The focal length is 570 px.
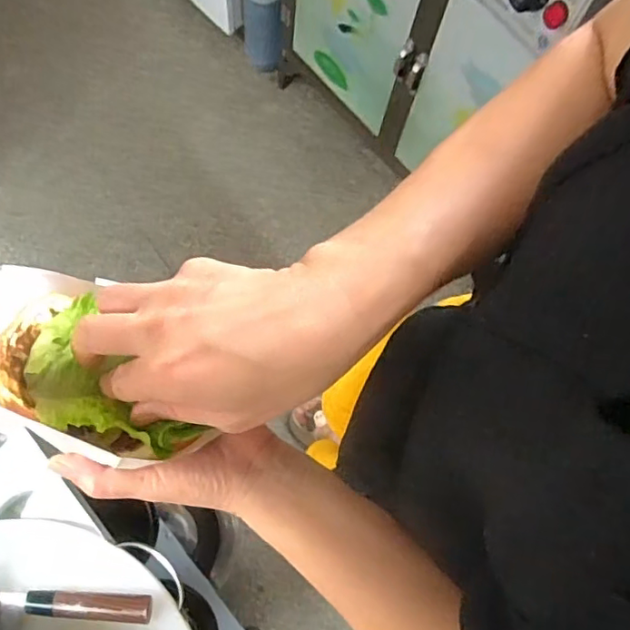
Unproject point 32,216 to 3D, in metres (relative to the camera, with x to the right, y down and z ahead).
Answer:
(-0.782, -0.254, 1.567)

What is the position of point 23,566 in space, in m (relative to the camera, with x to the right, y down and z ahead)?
(-0.292, 0.248, 0.498)

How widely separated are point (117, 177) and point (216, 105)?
33.8cm

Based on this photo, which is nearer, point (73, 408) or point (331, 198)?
point (73, 408)

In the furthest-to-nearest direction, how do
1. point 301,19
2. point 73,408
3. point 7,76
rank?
1. point 7,76
2. point 301,19
3. point 73,408

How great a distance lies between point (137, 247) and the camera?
5.013 ft

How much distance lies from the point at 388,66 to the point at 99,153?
0.798 m

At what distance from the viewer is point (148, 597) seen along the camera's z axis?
1.622 feet

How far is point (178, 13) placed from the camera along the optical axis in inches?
72.62

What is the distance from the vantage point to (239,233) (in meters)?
1.573

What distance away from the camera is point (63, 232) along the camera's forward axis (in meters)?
1.477

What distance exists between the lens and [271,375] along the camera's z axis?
0.814 ft

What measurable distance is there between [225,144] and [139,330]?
4.847 feet

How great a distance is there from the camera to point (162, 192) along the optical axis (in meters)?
1.596

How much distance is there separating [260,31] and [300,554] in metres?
1.581

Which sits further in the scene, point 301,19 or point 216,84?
point 216,84

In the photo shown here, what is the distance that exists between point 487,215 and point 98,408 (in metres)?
0.210

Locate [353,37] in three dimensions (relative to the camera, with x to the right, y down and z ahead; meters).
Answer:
(0.062, -0.566, 1.408)

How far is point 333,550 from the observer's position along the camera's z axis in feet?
1.032

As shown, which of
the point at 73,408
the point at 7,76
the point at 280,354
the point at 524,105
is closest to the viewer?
the point at 280,354

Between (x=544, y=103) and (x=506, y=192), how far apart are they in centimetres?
5.0

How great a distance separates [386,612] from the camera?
29.9cm
